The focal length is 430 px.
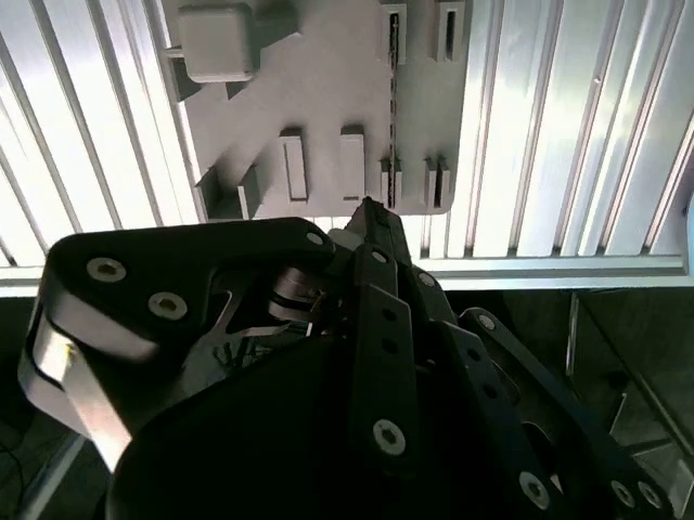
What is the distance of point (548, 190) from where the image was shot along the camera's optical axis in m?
0.355

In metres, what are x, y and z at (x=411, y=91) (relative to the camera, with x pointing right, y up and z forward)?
(0.048, 0.121, 0.313)

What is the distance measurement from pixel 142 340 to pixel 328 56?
28.1cm

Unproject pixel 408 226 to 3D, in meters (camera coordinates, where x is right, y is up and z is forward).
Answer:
(0.055, 0.026, 0.379)

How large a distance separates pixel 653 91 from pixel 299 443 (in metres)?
0.369

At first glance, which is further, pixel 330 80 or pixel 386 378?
pixel 330 80

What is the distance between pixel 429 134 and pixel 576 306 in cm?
117.3

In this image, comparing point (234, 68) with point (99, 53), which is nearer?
point (234, 68)

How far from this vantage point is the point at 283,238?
110 mm

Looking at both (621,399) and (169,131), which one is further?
(621,399)

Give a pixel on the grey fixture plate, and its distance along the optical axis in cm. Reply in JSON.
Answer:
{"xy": [326, 88], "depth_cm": 31.3}

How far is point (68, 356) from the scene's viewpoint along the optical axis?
0.076 meters

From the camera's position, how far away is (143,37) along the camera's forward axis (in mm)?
306

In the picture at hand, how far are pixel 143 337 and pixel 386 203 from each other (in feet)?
0.918

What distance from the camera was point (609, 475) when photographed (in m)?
0.084

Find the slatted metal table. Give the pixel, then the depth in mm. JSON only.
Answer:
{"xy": [542, 130], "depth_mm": 330}

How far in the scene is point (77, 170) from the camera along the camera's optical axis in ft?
1.190

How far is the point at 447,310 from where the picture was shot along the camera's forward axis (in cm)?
12.2

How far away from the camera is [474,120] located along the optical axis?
328 millimetres
